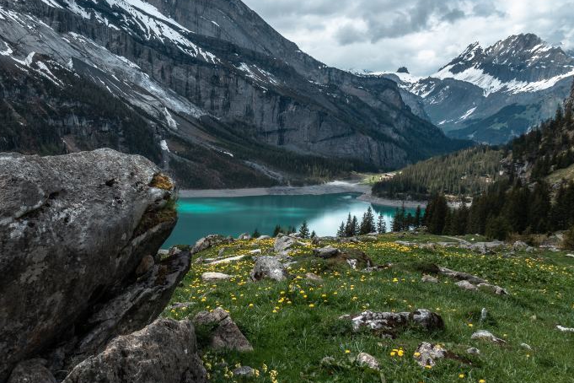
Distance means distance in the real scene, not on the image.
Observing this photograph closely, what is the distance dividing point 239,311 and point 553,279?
59.8ft

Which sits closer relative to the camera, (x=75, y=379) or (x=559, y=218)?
(x=75, y=379)

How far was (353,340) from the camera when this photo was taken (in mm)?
11821

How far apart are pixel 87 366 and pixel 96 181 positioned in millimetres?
4919

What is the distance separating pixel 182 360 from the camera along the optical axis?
7.94 meters

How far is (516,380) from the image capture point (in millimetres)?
9963

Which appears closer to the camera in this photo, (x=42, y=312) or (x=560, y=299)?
(x=42, y=312)

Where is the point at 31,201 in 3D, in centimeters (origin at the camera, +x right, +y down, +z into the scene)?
(-533, 22, 821)

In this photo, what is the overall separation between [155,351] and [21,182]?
14.6ft

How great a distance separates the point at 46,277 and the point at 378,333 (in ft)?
28.3

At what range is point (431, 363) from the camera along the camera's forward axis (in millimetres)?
10500

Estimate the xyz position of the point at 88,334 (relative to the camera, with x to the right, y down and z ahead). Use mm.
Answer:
(-4615, 3310, 9570)

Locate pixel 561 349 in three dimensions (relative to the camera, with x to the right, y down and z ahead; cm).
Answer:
(717, 413, 1281)

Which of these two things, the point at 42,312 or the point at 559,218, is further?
the point at 559,218

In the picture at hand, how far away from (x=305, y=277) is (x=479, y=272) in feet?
37.4

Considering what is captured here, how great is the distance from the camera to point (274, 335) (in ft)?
39.8

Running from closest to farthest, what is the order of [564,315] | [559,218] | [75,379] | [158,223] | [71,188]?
[75,379] < [71,188] < [158,223] < [564,315] < [559,218]

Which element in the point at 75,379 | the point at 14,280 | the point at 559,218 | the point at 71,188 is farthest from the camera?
the point at 559,218

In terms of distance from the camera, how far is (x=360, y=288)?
1761 cm

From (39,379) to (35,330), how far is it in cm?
92

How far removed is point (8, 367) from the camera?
8.00 meters

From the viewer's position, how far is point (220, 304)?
15143mm

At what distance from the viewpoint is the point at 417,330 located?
12.9 meters
